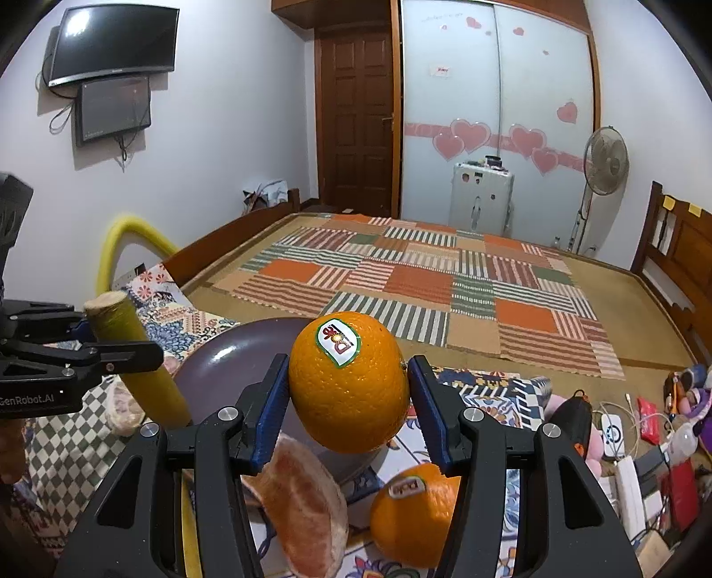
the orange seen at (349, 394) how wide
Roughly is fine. 0.04 m
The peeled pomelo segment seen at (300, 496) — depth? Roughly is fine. 0.11 m
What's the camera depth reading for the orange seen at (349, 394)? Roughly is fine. 0.09 m
